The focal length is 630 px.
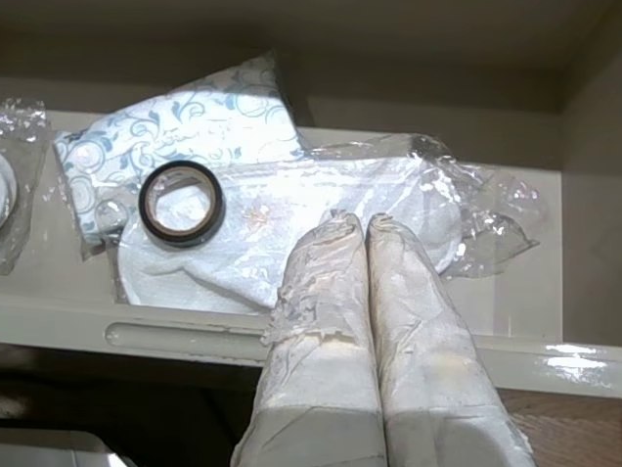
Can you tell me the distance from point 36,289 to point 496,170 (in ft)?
1.33

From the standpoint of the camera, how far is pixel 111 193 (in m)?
0.50

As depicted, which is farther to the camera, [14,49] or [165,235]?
[14,49]

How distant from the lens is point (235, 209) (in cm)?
48.3

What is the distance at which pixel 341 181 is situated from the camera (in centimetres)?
50.0

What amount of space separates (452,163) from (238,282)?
21.3 cm

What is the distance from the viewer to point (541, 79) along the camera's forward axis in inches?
22.73

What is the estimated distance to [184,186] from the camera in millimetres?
483

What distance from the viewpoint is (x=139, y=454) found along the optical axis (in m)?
0.86

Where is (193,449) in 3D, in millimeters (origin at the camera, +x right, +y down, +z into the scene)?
(-164, 301, 856)

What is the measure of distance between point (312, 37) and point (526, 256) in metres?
0.26

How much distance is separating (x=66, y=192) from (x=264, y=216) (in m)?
0.18

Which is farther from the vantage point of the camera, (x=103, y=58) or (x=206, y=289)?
(x=103, y=58)

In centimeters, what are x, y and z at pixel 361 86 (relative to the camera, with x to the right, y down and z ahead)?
(4.5, -13.1, 57.9)

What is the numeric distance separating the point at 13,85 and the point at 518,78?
17.98 inches

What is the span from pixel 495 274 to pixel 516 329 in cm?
4.9

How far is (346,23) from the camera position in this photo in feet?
1.72

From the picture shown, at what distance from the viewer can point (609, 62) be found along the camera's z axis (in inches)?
18.64

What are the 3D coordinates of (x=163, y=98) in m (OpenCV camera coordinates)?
(-0.122, -0.111, 0.531)

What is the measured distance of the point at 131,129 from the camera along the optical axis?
514mm
